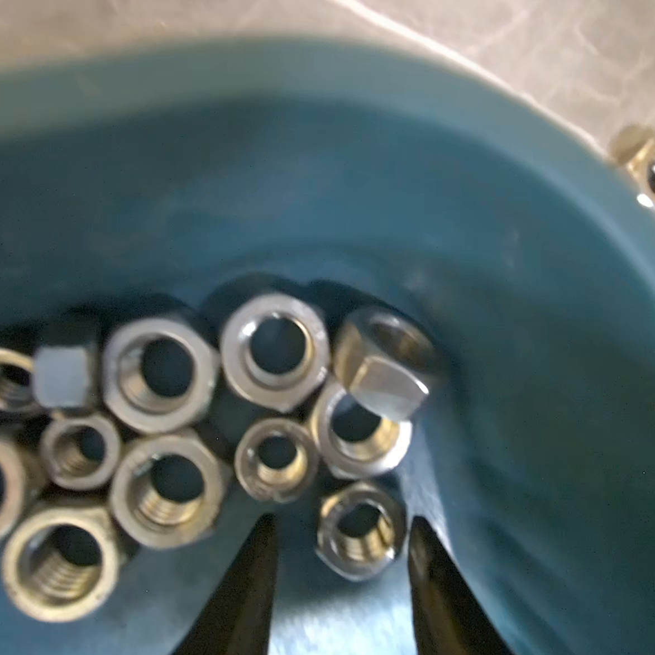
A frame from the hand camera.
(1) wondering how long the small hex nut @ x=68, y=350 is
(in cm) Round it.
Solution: around 2 cm
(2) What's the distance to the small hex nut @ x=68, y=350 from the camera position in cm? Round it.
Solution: around 7 cm
